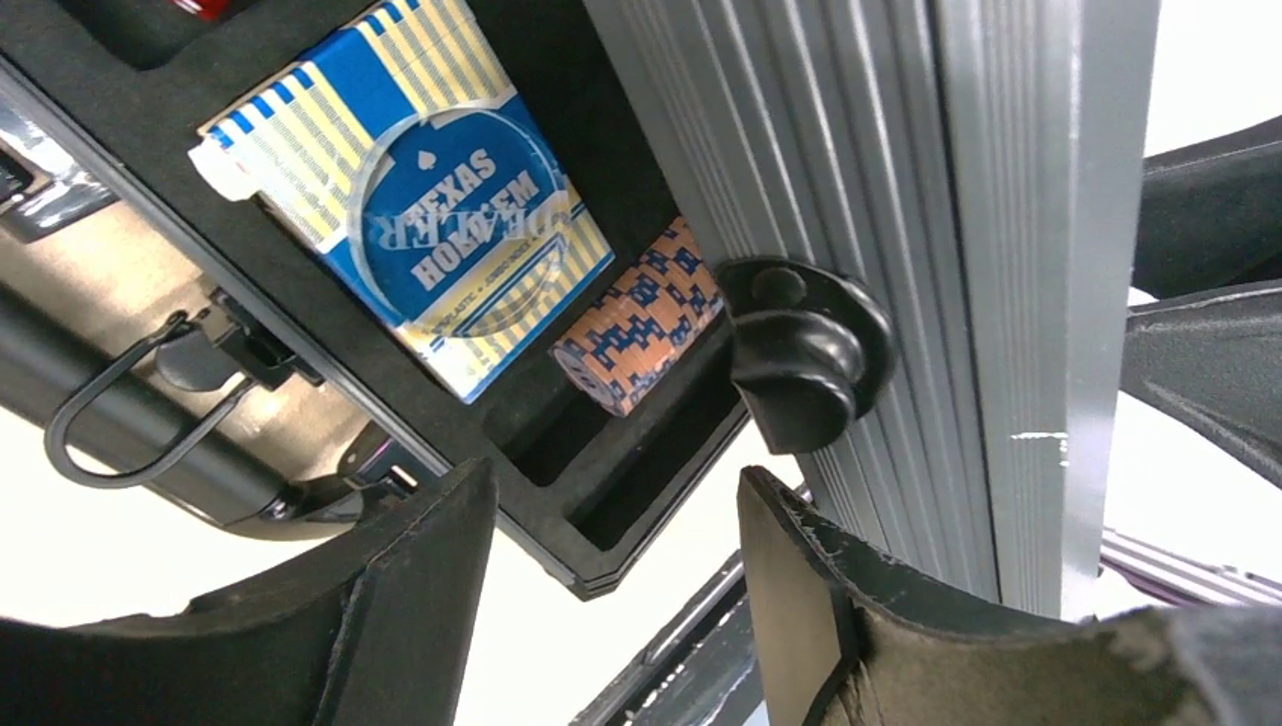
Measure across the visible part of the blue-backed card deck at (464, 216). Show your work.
Actual size: about 9.1 cm
Endpoints: (302, 58), (561, 312)
Apparent size = sqrt((561 - 302)^2 + (312 - 58)^2) = 363 px
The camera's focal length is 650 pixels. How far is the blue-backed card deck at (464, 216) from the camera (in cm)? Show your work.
Distance = focal length * actual size / apparent size = 650 * 9.1 / 363 = 16.3 cm
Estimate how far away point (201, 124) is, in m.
0.136
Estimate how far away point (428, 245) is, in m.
0.164
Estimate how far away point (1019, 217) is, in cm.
8.1
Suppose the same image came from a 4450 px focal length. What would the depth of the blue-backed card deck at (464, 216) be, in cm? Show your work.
Distance = focal length * actual size / apparent size = 4450 * 9.1 / 363 = 111.6 cm
